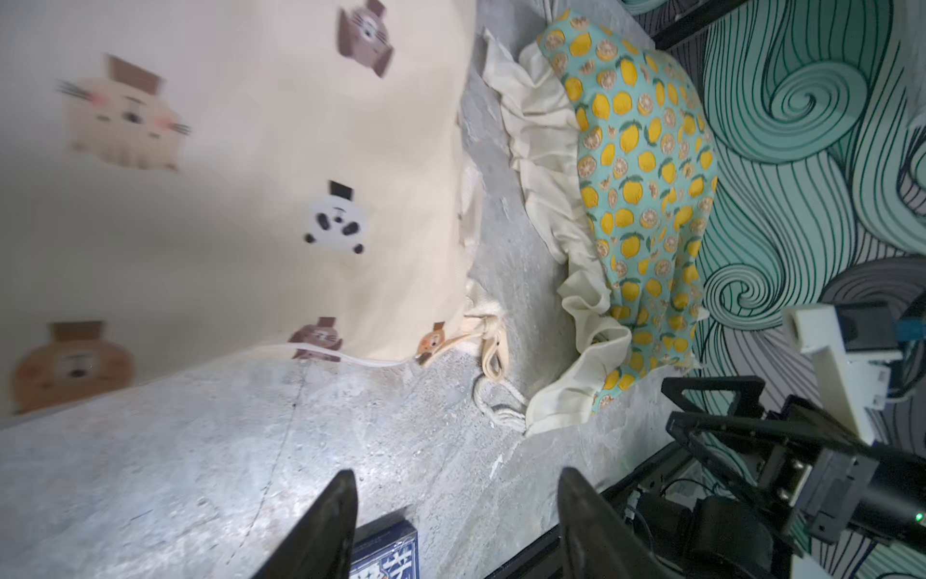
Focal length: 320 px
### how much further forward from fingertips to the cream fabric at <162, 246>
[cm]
Looks like 6.2 cm.

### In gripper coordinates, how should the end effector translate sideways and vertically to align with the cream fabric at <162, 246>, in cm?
Move 11.9 cm left and 4.5 cm up.

